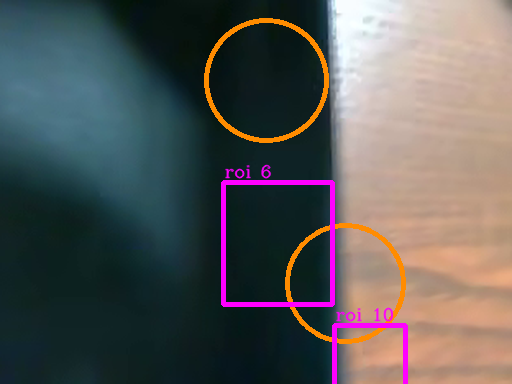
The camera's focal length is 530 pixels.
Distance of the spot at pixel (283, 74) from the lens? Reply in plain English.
Approximately 6.5 in.
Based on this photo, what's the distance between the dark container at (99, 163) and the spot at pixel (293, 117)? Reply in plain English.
Best guess: 2.2 in.
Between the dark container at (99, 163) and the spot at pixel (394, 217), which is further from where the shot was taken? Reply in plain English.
The spot at pixel (394, 217) is more distant.
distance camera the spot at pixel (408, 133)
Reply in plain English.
About 7.0 in.
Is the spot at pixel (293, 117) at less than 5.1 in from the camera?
nope
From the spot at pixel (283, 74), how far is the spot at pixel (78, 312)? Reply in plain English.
Close to 3.4 in.
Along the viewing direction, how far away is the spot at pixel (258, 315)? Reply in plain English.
Somewhere near 6.2 in.
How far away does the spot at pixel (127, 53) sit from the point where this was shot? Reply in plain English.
Somewhere near 6.0 in.
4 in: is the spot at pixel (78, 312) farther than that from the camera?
yep
